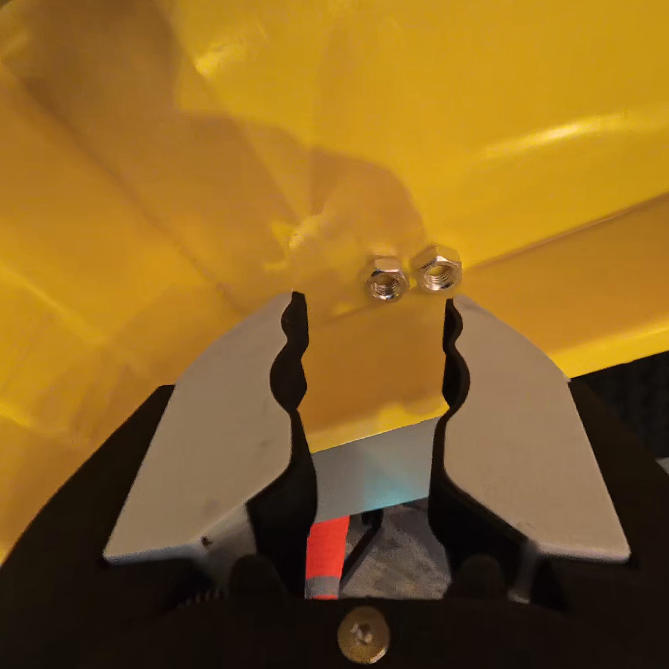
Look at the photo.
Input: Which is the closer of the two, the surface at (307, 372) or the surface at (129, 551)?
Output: The surface at (129, 551).
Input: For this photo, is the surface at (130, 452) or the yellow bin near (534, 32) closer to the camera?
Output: The surface at (130, 452).
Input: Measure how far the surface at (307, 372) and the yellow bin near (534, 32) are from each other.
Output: Roughly 13.4 centimetres.
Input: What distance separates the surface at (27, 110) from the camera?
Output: Roughly 12.3 centimetres.
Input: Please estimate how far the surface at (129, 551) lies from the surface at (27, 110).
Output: Roughly 11.8 centimetres.
